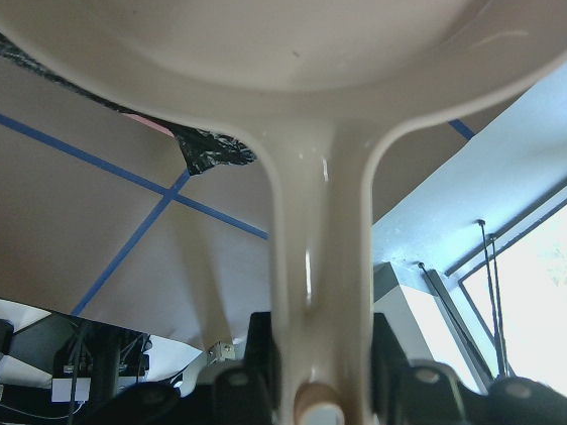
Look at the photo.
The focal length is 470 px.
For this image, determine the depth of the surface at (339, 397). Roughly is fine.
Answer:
14 cm
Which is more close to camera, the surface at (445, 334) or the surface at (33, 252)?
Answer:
the surface at (33, 252)
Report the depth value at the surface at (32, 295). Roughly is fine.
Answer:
56 cm
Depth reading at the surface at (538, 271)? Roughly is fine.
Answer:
193 cm
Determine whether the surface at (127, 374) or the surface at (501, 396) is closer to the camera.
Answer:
the surface at (501, 396)
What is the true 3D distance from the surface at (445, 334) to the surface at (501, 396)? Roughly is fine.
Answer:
193 cm
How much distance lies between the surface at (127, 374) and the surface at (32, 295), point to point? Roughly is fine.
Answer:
26 cm
